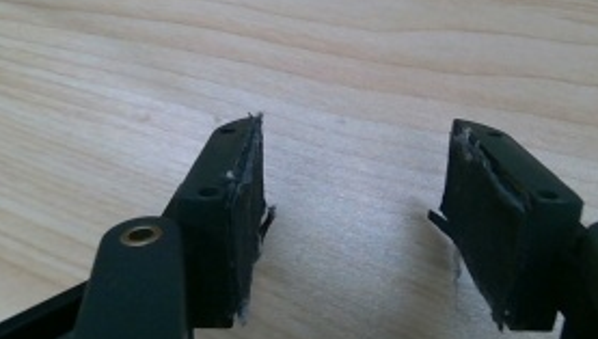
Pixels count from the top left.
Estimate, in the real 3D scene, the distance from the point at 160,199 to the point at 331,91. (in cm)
5.4 cm
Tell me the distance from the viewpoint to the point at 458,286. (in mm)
109 mm
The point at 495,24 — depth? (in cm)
14.4 cm
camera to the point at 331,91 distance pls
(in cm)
13.2 cm
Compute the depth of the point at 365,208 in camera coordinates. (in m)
0.117 m
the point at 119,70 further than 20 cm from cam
No
